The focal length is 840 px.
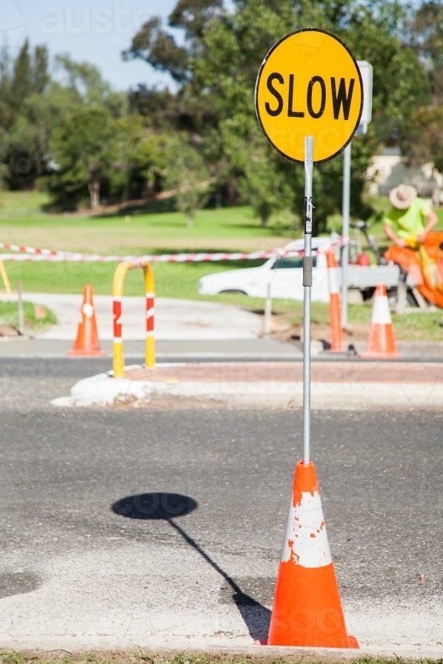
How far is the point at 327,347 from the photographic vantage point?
11.5 meters

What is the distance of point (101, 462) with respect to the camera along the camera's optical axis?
20.6 ft

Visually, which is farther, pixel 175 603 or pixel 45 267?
pixel 45 267

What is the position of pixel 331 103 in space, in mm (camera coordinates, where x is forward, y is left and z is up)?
(3825, -501, 1040)

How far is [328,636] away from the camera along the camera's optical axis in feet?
11.6

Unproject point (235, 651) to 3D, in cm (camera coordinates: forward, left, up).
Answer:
(349, -6, -131)

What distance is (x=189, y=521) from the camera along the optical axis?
5.13 metres

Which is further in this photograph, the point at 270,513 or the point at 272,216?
the point at 272,216

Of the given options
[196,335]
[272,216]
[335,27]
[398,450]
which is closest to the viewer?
[398,450]

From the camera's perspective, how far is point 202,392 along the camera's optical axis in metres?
7.96

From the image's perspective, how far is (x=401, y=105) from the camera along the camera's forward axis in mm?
26957

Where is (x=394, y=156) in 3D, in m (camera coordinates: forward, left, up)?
(77.51, -15.93, 16.13)

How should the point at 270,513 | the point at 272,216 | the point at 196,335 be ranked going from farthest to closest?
the point at 272,216
the point at 196,335
the point at 270,513

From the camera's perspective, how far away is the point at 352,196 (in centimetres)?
2733

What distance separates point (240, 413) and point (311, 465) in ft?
13.4

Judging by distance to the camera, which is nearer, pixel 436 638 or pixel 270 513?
pixel 436 638

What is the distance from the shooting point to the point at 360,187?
2728 cm

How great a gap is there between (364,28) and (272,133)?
76.4 feet

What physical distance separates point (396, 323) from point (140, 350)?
4.53 m

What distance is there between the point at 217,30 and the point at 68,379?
21.5 meters

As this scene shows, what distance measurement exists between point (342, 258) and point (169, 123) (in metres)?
59.4

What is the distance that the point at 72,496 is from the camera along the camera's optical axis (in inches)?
218

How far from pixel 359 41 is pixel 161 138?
47553mm
